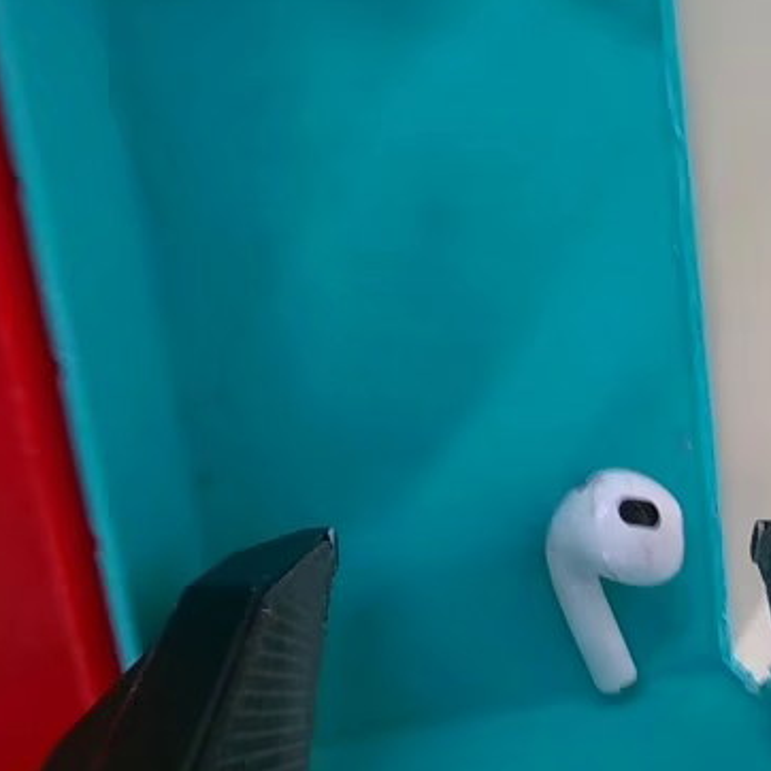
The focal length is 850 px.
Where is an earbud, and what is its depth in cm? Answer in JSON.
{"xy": [614, 531], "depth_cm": 12.8}
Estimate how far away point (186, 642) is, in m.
0.069
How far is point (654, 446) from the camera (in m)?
0.141
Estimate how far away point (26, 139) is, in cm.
8.6
